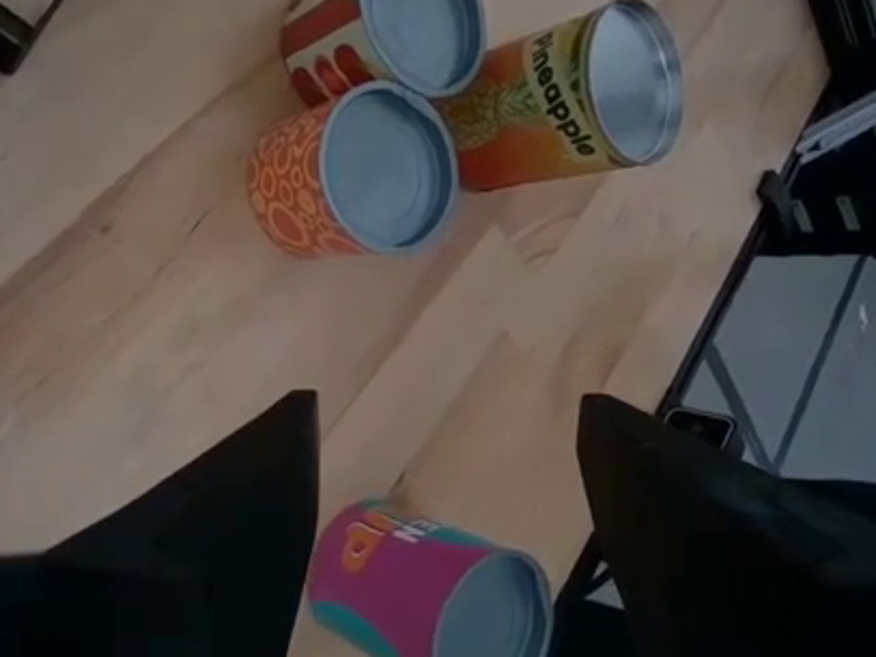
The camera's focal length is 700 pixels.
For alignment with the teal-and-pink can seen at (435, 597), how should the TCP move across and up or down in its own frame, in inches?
right 0.2 inches and down 5.1 inches

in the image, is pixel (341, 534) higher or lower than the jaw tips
lower

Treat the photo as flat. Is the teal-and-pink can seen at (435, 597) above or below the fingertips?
below

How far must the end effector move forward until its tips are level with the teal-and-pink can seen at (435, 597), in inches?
4.1 inches

